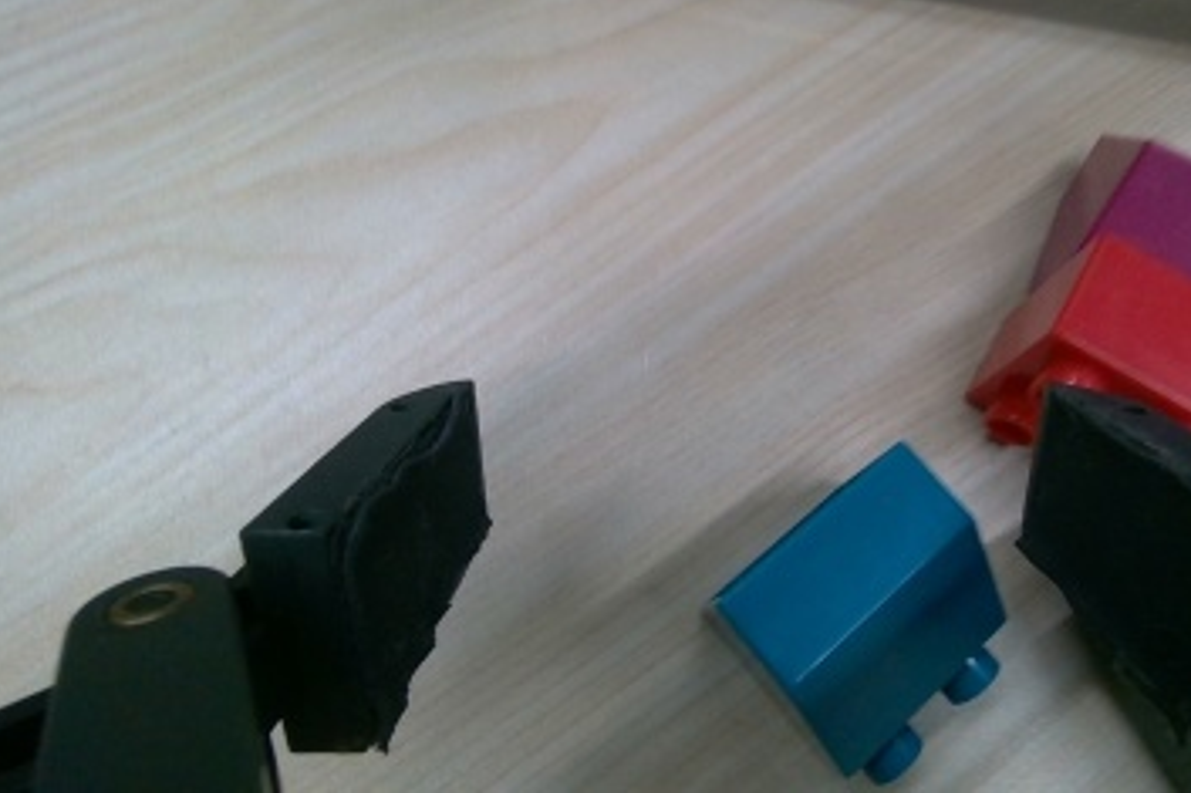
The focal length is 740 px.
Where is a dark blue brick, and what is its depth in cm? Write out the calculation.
Position in the image: (865, 605)
Opposite edges: (788, 700), (977, 537)
Apparent span = √((977 - 788)² + (700 - 537)²) = 250 px
True span ≈ 3.2 cm
Distance from the camera = focal length · true span / apparent span = 740 · 3.2 / 250 = 9.5 cm
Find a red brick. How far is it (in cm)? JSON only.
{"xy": [1145, 339], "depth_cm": 9.9}
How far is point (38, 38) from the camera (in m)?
0.145
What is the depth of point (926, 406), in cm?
12.8
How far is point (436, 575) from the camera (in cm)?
8.1
